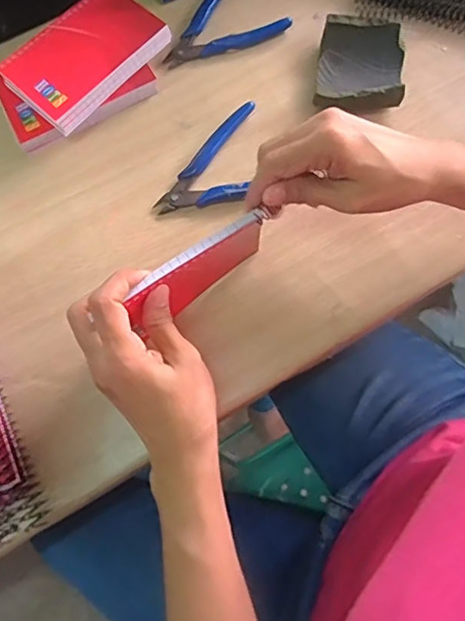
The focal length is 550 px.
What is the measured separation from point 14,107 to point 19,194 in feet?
0.26

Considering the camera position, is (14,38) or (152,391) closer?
(152,391)

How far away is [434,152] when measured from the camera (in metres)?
0.34

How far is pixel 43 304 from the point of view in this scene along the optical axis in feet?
1.41

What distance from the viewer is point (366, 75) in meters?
0.46

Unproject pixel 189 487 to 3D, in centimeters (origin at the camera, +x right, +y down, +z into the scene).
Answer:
(-2.7, 10.0, 35.6)

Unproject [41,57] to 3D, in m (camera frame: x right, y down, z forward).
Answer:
(-0.163, -0.214, 0.424)

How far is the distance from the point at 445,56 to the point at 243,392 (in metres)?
0.35

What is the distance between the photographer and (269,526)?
23.16 inches

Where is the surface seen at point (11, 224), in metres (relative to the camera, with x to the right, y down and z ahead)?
(-0.185, -0.074, 0.447)

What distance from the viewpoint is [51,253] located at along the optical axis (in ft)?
1.44

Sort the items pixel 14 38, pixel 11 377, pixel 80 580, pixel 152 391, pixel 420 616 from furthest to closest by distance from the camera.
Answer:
pixel 80 580, pixel 14 38, pixel 11 377, pixel 152 391, pixel 420 616

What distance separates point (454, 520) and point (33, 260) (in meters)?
0.33

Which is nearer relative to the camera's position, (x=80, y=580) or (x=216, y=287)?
(x=216, y=287)

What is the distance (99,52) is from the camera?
42.8 cm

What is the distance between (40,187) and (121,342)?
19.6 centimetres

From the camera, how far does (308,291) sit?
1.430ft

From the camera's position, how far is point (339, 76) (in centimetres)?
45.9

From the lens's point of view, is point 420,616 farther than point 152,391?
No

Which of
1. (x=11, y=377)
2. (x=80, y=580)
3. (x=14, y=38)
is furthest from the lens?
(x=80, y=580)

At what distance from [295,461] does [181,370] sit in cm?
36.1

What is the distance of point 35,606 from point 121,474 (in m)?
1.02

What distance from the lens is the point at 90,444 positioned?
1.395 feet
